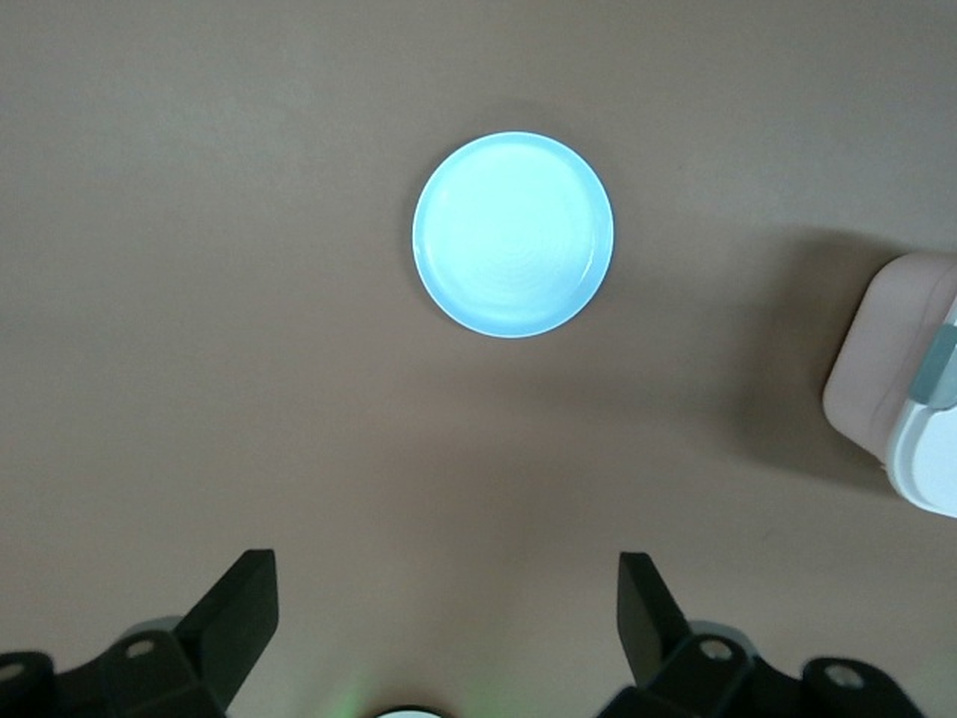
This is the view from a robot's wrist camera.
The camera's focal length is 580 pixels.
**Question:** does the gripper need to shift right to line up with the light blue plate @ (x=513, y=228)
True or false?
**Answer:** true

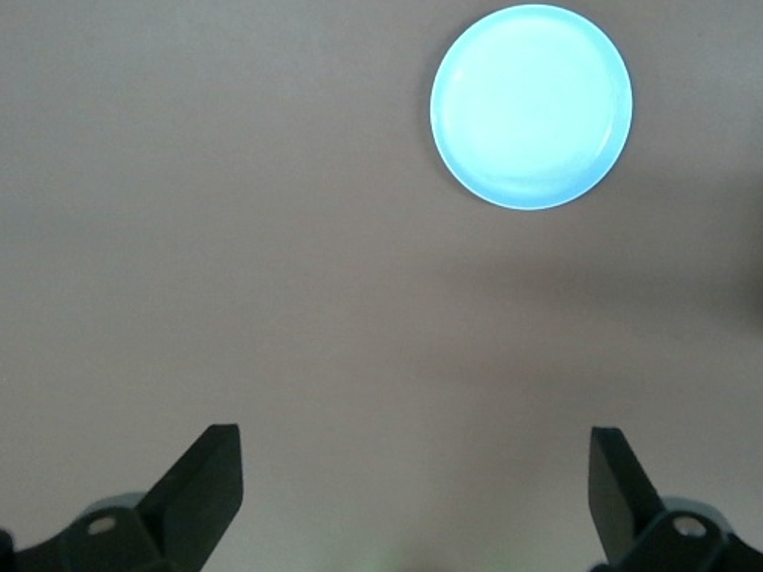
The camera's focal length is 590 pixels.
**Question:** does the gripper need to shift right to line up with the light blue plate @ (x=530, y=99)
True or false?
**Answer:** true

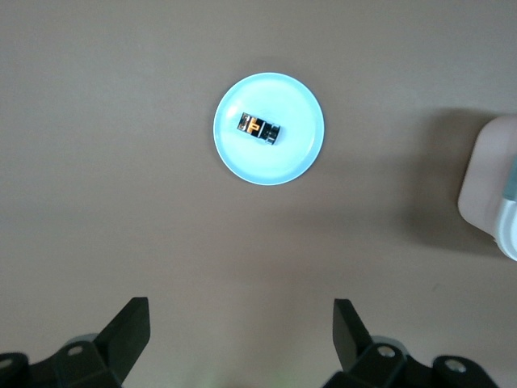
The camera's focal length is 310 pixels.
**Question:** does the gripper need to shift right to line up with the light blue plate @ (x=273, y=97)
True or false?
**Answer:** true

